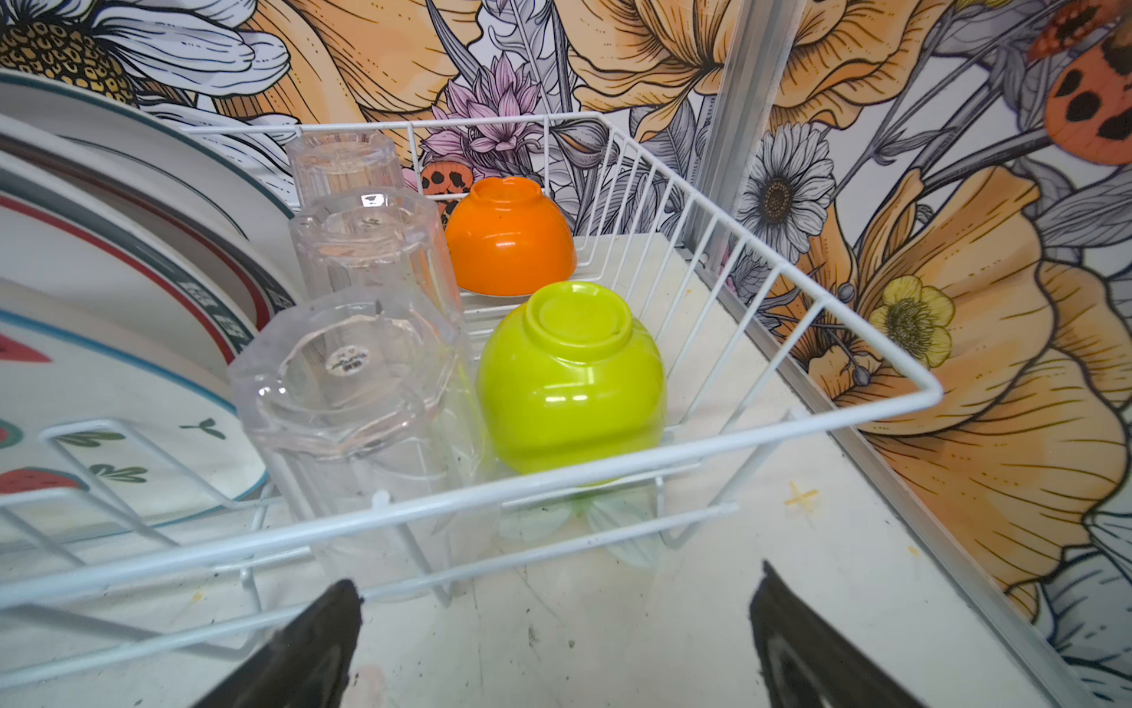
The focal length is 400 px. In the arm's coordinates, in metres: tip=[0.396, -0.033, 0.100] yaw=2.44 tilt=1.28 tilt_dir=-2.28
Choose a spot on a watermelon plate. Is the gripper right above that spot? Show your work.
Watermelon plate: at (92, 367)
Going straight down, the gripper lands at: (545, 694)
Gap right in the picture ~ -0.144 m
Gap up in the picture ~ 0.060 m
Picture right, in the arm's axes = (cos(yaw), sin(yaw)) = (cos(2.44), sin(2.44)) = (-0.764, 0.645)
Picture up, in the arm's axes = (-sin(yaw), cos(yaw)) = (-0.645, -0.764)
Move = gap right * picture right + gap up * picture up = -0.144 * (-0.764, 0.645) + 0.060 * (-0.645, -0.764) = (0.071, -0.139) m
Goal = tip + move = (0.396, -0.033) + (0.071, -0.139) = (0.467, -0.172) m
Length of the move = sqrt(0.071**2 + (-0.139)**2) = 0.156 m
Lined up (within 0.02 m)? 0.156 >= 0.02, so no
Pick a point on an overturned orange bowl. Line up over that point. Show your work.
Overturned orange bowl: at (509, 239)
Going straight down, the gripper lands at: (545, 694)
Gap right in the picture ~ -0.030 m
Gap up in the picture ~ 0.246 m
Picture right, in the arm's axes = (cos(yaw), sin(yaw)) = (cos(2.44), sin(2.44)) = (-0.764, 0.645)
Picture up, in the arm's axes = (-sin(yaw), cos(yaw)) = (-0.645, -0.764)
Move = gap right * picture right + gap up * picture up = -0.030 * (-0.764, 0.645) + 0.246 * (-0.645, -0.764) = (-0.136, -0.207) m
Goal = tip + move = (0.396, -0.033) + (-0.136, -0.207) = (0.260, -0.240) m
Length of the move = sqrt((-0.136)**2 + (-0.207)**2) = 0.248 m
Lined up already (within 0.02 m)? 0.248 >= 0.02, so no
